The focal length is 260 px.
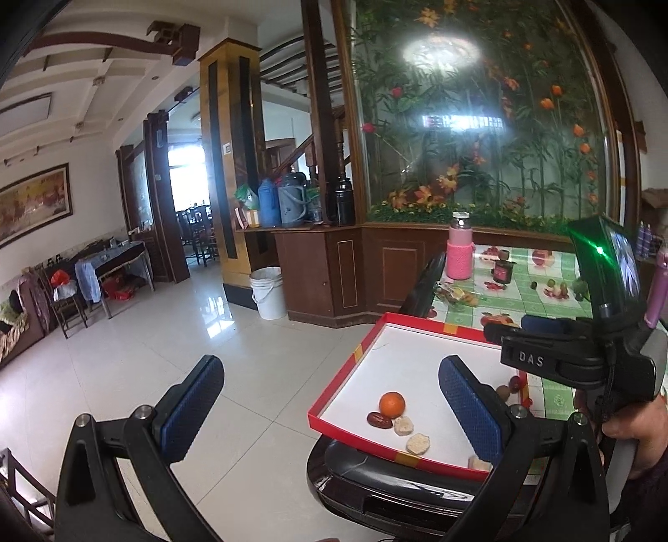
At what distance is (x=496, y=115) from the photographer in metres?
1.041

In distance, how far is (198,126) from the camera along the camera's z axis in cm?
395.2

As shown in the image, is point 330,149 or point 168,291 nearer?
point 330,149

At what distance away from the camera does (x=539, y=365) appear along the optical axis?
11.4cm

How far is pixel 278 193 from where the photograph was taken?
1662 millimetres

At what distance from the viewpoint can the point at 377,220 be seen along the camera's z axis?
5.330ft

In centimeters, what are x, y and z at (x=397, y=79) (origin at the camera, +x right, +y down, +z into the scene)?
(41.2, -127.5, 120.7)

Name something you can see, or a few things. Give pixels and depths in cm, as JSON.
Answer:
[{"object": "red-rimmed white tray", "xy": [342, 375], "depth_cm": 33.5}, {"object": "dark red date", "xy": [379, 420], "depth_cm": 26.4}, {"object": "tiled floor", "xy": [167, 342], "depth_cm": 180.9}]

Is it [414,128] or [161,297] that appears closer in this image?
[414,128]

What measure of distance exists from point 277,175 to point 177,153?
405.3 cm

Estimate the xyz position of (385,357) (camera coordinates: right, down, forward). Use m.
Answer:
(0.085, 0.120, 0.389)

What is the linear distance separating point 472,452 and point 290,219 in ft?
5.417

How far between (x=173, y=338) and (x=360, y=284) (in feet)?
5.334

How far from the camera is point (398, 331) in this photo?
45.2 centimetres

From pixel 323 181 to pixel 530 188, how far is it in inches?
53.19

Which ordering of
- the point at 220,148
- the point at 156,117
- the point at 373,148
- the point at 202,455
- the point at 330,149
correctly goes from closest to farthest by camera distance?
the point at 202,455
the point at 373,148
the point at 330,149
the point at 220,148
the point at 156,117

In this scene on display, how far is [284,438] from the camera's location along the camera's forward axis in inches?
39.73

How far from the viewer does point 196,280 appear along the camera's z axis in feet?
10.373
